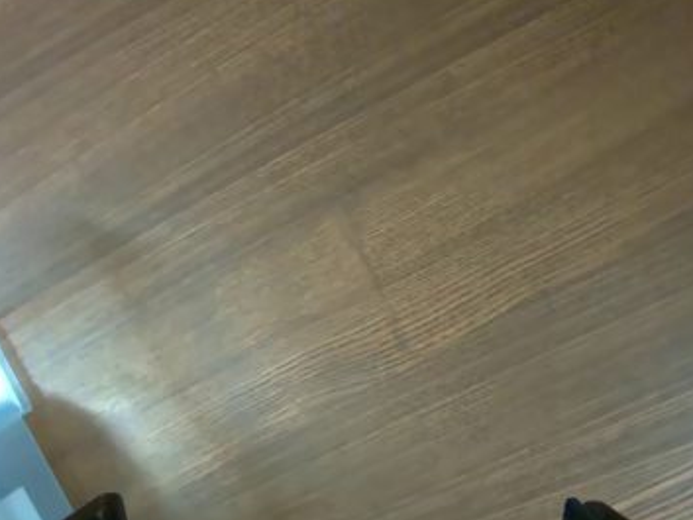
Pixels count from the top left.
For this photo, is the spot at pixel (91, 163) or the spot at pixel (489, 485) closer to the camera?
spot at pixel (489, 485)
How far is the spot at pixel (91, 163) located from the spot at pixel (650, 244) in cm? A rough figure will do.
34
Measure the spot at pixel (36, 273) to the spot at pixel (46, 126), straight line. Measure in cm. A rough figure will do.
10
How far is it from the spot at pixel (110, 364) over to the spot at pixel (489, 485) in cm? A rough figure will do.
24
